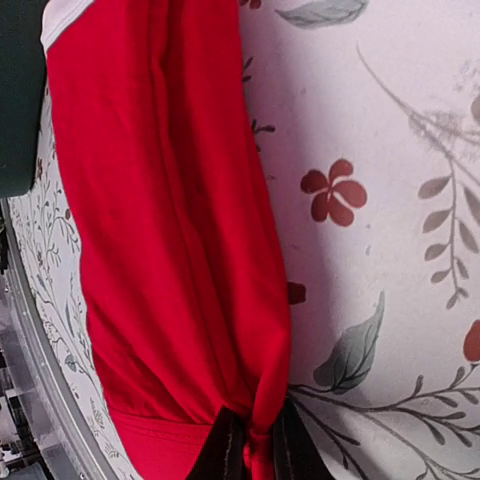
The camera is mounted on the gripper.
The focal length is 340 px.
<question>If you read the photo like a line of Hebrew text, does the flower-printed table cover at <410, 120> come after or before the middle?
[1] after
[2] before</question>
<answer>[2]</answer>
<question>Which way should the camera pan to push the flower-printed table cover at <410, 120> out of the frame as quickly as possible: left or right?
[1] left
[2] right</question>
<answer>[1]</answer>
